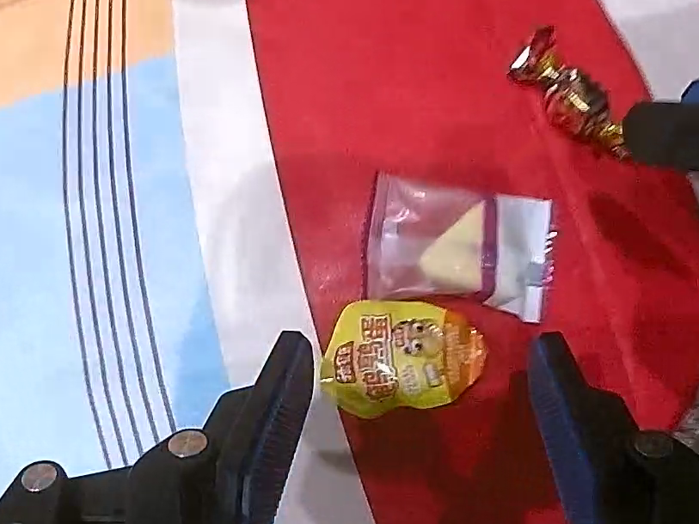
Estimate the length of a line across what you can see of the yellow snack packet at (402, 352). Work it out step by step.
Real size ≈ 3.1 cm
Edges: (401, 407), (404, 302)
Apparent size = √((404 - 401)² + (407 - 302)²) = 105 px
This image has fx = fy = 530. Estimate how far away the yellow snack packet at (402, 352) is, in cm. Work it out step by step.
Depth = focal length · real size / apparent size = 530 · 3.1 / 105 = 15.6 cm
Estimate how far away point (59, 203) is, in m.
0.158
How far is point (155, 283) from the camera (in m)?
0.156
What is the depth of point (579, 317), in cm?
17.6
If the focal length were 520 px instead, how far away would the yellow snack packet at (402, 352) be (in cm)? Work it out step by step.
Depth = focal length · real size / apparent size = 520 · 3.1 / 105 = 15.4 cm
